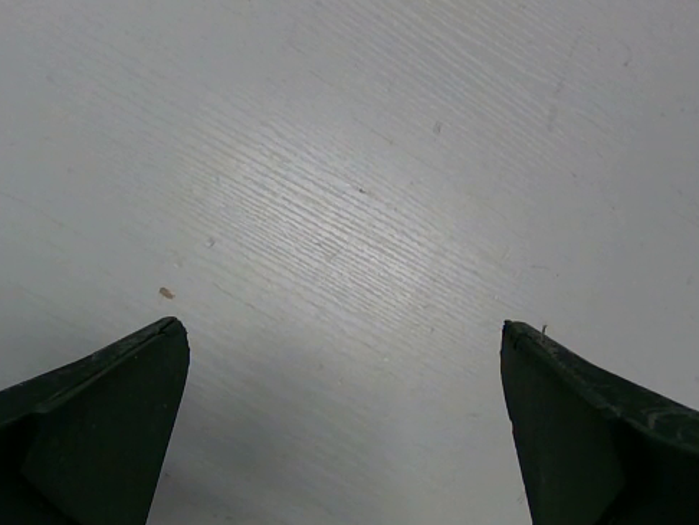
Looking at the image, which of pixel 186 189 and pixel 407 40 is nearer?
pixel 186 189

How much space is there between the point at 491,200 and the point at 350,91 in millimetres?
89

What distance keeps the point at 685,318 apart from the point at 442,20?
0.684ft

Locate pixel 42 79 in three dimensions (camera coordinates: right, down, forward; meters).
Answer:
(-0.133, -0.079, 0.247)

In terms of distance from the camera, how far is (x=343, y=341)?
0.874ft

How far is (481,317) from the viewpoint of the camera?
0.282 m

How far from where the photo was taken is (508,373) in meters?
0.141

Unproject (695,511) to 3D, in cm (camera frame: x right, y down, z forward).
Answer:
(3.8, 2.7, 6.0)

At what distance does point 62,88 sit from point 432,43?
0.175m

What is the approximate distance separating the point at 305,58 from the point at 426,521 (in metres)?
0.230

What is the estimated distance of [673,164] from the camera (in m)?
0.312

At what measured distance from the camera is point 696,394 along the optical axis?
0.999 feet

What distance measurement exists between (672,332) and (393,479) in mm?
174

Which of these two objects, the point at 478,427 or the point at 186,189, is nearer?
the point at 186,189

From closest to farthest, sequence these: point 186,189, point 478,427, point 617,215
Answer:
point 186,189, point 478,427, point 617,215

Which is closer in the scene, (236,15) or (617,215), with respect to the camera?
(236,15)

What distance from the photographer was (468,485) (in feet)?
0.898

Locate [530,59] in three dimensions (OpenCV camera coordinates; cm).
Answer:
(9.6, -10.7, 29.7)

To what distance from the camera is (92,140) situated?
0.250 meters

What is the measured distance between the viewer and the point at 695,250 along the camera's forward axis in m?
0.311

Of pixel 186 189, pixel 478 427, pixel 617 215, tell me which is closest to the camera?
pixel 186 189

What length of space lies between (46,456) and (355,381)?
0.621 feet

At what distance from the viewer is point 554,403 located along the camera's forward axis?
0.106 m
